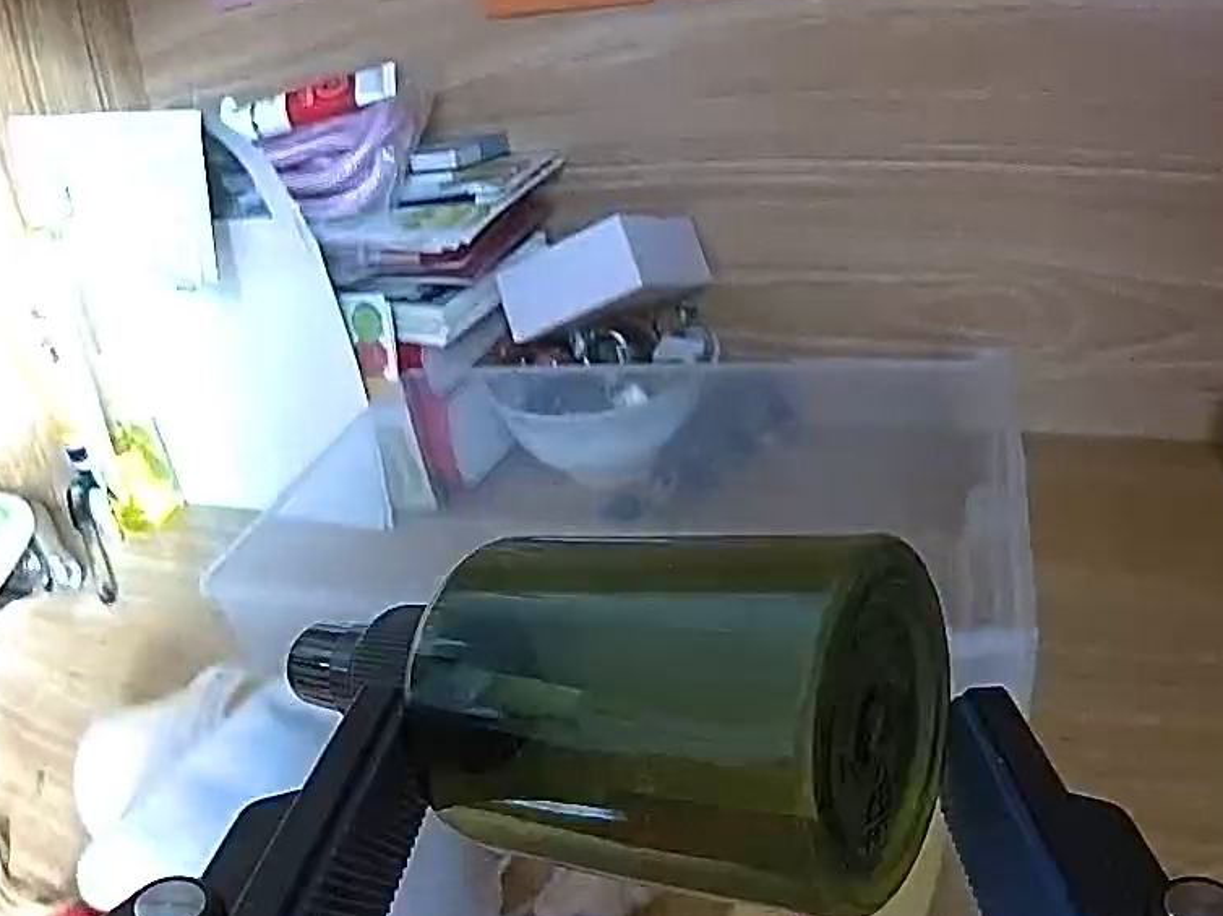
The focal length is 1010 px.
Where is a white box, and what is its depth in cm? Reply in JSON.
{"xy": [625, 256], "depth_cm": 41.9}
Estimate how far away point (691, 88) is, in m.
0.443
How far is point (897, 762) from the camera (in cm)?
10.2
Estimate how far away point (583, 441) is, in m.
0.431
